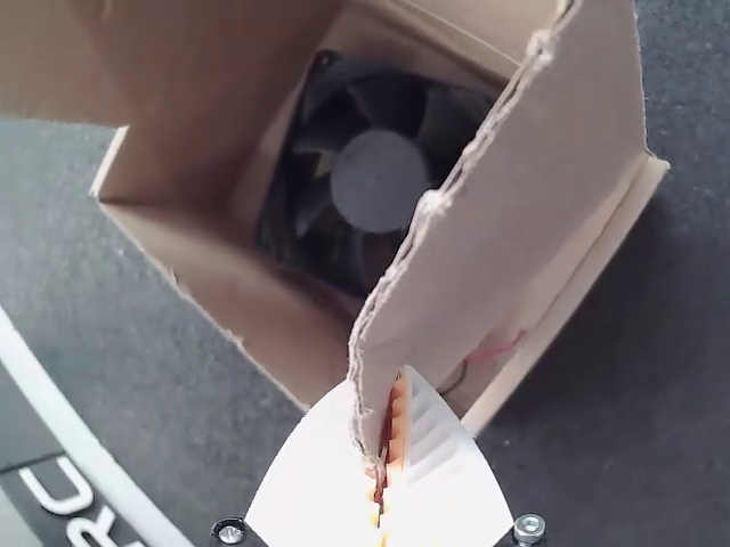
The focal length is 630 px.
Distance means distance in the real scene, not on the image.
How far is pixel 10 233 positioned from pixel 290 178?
0.274m

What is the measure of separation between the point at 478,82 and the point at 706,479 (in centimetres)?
20.1

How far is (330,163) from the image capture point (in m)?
0.270

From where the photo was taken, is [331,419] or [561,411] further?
[561,411]

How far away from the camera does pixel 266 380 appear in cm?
30.7

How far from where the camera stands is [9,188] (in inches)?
15.70

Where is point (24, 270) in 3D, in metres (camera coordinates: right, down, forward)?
(-0.254, -0.012, 0.391)

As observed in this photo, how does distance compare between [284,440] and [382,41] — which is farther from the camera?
[284,440]

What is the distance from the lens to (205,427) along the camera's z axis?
0.325m

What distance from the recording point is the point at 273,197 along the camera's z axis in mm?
264

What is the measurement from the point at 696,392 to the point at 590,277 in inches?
4.27

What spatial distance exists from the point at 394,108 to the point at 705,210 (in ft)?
0.449

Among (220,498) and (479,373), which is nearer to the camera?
(479,373)

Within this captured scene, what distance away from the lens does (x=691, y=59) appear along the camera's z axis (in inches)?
8.62

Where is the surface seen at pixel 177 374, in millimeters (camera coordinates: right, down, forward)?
(-108, 48, 331)

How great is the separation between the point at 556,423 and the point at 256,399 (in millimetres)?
149

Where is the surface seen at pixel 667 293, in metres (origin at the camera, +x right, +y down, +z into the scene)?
(0.120, 0.002, 0.230)

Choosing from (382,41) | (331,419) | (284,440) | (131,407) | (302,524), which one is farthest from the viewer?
(131,407)

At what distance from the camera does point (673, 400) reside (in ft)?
0.754

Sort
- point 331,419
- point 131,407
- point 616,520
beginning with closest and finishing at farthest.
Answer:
point 331,419, point 616,520, point 131,407

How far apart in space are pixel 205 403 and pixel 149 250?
0.127m

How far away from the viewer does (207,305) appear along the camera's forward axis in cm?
21.2

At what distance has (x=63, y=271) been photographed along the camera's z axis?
1.213ft
